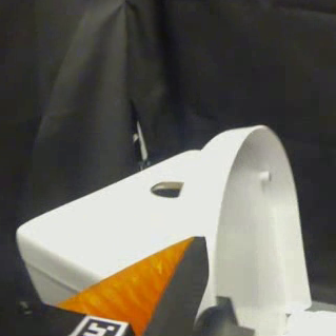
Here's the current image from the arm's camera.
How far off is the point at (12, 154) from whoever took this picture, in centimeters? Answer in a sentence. The distance from the camera to the point at (12, 154) is 88.4 centimeters.
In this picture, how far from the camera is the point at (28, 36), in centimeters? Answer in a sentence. Measured from the camera, the point at (28, 36) is 82.7 centimeters away.
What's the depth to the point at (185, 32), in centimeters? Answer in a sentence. The depth of the point at (185, 32) is 102.3 centimeters.
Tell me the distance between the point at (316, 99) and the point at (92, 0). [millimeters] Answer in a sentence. The segment joining the point at (316, 99) and the point at (92, 0) has a length of 769 millimeters.
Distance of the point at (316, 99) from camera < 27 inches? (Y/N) N
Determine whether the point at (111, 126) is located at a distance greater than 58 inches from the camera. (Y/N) N
